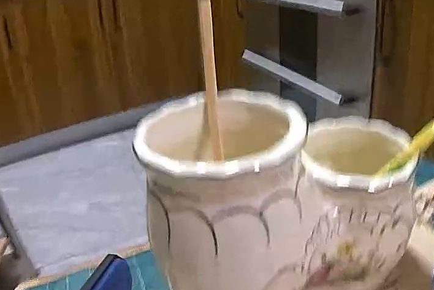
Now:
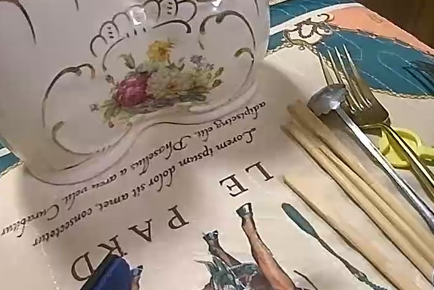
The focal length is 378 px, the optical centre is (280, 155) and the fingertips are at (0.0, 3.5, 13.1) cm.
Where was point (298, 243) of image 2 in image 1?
out of view
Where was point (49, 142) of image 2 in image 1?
out of view
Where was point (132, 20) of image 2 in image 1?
[329, 225]
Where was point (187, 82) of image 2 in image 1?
[358, 270]
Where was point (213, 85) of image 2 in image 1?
[374, 271]
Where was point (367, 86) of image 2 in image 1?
out of view
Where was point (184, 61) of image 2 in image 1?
[361, 256]
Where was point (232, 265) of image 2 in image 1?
out of view
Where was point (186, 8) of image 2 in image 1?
[372, 218]
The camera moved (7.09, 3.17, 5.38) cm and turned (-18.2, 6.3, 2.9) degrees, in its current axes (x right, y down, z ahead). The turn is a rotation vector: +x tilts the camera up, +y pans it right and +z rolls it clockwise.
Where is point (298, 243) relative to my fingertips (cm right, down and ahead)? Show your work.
In image 1: out of view, so can't triangulate
Depth ≈ 16.5 cm
Right of the camera = (x - centre x) × depth / focal length = (298 - 280) × 16.5 / 378 = 0.8 cm
Down from the camera = (y - centre y) × depth / focal length = (243 - 155) × 16.5 / 378 = 3.8 cm
Offset = (right, down, depth) - fingertips = (0.8, 3.8, 16.5) - (0.0, 3.5, 13.1) = (0.8, 0.3, 3.4) cm
Between the fingers? no
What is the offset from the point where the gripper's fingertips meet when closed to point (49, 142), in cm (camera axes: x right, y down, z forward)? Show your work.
In image 1: out of view, so can't triangulate
Depth ≈ 15.1 cm
Right of the camera ≈ -10.7 cm
Down from the camera ≈ -0.6 cm
Offset = (right, down, depth) - fingertips = (-10.7, -0.6, 15.1) - (0.0, 3.5, 13.1) = (-10.7, -4.1, 2.0) cm
Between the fingers? no
